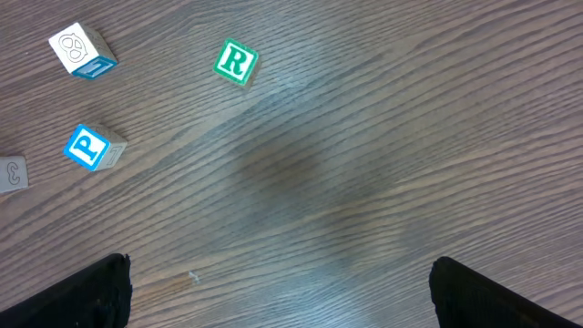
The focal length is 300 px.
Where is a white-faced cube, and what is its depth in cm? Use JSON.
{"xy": [77, 44], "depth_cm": 23.2}
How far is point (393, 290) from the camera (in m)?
0.296
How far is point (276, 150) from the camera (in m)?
0.278
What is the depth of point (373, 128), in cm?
27.8
